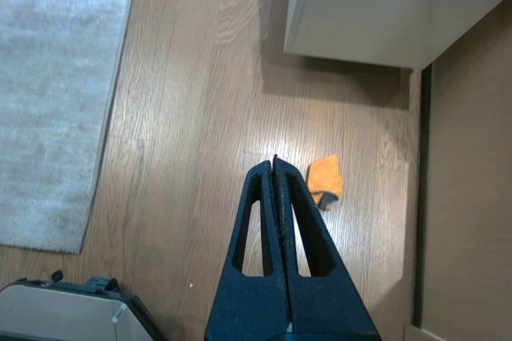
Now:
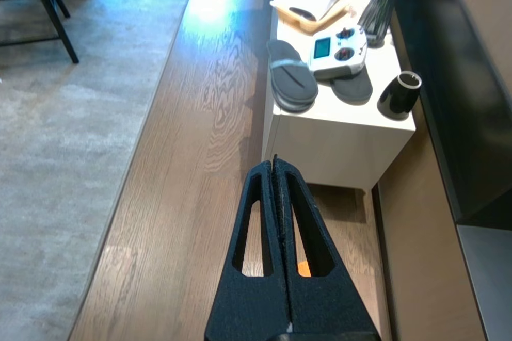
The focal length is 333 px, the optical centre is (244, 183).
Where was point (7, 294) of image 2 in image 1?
[15, 190]
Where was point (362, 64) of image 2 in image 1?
out of view
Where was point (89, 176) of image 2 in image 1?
[77, 52]
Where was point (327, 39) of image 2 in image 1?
out of view
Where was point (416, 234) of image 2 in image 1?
[472, 134]
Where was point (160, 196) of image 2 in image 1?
[163, 77]
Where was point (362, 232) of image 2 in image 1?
[402, 121]
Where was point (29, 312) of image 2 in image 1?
[41, 208]
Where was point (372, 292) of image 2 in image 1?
[403, 190]
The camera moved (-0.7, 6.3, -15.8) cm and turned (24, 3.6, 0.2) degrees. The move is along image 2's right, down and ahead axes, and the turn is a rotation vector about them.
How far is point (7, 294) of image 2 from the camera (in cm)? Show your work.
Same point in image 1: (15, 190)
Lens distortion: small
With the camera's turn undone = (15, 190) rotated by (-24, -3.6, -0.2) degrees = (-45, 345)
Parallax in x = -45 - 7 = -52 px
Pixels from centre = -45 - 244 = -289 px
Depth = (focal length * move right - pixels from centre * move ahead) / parallax = (333 * (-0.7) - (-289) * (-15.8)) / (-52) = (-233.1 - 4566.2) / (-52) = -4799.3 / (-52) = 92.3 cm
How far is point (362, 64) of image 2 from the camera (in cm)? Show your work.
Same point in image 1: out of view, so can't triangulate
Depth by eye ≈ 90.0 cm
